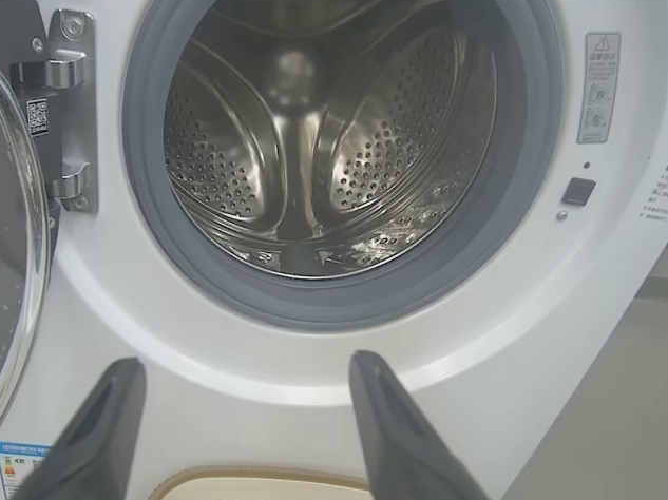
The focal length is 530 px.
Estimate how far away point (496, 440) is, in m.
0.552
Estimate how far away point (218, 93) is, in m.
0.662
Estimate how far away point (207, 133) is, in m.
0.684
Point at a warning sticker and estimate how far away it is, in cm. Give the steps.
Position in the image: (602, 41)
Edge pixels: (594, 143), (604, 32)
Span in pixels = √((604 - 594)² + (143 - 32)²) = 111 px
Real span ≈ 7.9 cm
Depth = focal length · real span / span in pixels = 530 · 7.9 / 111 = 37.7 cm
